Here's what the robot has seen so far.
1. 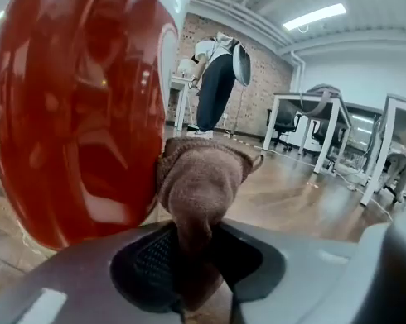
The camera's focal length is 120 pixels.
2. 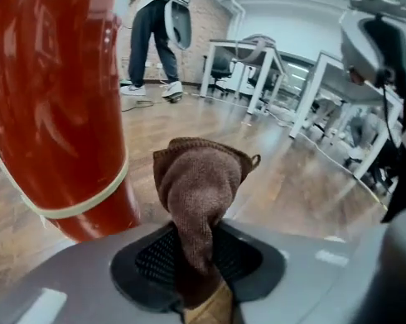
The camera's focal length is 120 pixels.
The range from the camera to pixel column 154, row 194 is 0.27 m.
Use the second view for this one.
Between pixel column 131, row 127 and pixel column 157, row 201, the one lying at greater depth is pixel column 131, row 127.
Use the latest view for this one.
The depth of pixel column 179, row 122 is 0.64 m.
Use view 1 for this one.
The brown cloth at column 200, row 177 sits 0.08 m from the camera.
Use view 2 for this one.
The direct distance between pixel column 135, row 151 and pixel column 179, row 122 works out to 0.33 m.
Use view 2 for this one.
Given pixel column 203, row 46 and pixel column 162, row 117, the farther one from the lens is pixel column 203, row 46.
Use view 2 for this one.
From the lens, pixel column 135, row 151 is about 0.38 m away.
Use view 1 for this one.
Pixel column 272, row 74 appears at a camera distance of 2.38 m.
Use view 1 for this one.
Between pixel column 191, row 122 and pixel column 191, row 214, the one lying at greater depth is pixel column 191, row 122.
